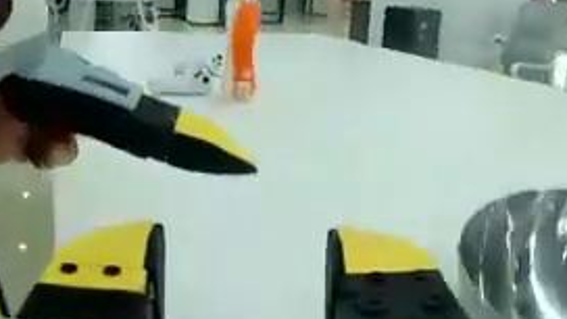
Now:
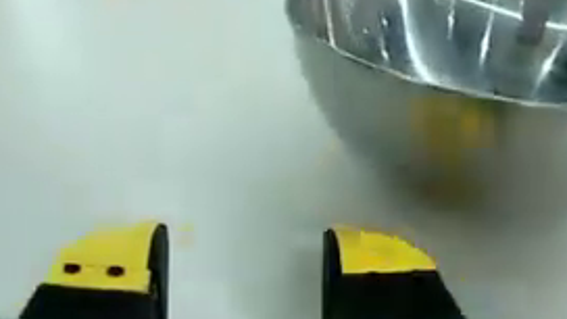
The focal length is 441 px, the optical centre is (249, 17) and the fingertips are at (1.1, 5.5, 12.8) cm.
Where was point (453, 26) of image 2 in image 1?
[566, 256]
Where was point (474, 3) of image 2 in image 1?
out of view
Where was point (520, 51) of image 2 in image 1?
out of view
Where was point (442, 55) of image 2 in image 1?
[556, 284]
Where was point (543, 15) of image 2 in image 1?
out of view
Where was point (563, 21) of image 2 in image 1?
out of view
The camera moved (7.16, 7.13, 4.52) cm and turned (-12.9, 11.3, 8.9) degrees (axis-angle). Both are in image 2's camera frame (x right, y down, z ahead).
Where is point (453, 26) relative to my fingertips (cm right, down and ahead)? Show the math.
In image 1: (566, 256)
Lens distortion: too large to triangulate
Depth by eye: about 22.7 cm
Right of the camera: about 11.4 cm
Down from the camera: about 0.5 cm
From the fingertips = (right, down, depth) - fingertips = (11.4, 0.5, 22.7) - (1.1, 5.5, 12.8) = (10.3, -5.0, 9.9) cm
Between the fingers? no
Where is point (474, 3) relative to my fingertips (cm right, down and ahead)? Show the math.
In image 1: out of view, so can't triangulate
Depth by eye: about 22.7 cm
Right of the camera: about 12.8 cm
Down from the camera: about -0.8 cm
From the fingertips = (right, down, depth) - fingertips = (12.8, -0.8, 22.7) - (1.1, 5.5, 12.8) = (11.7, -6.3, 9.9) cm
Between the fingers? no
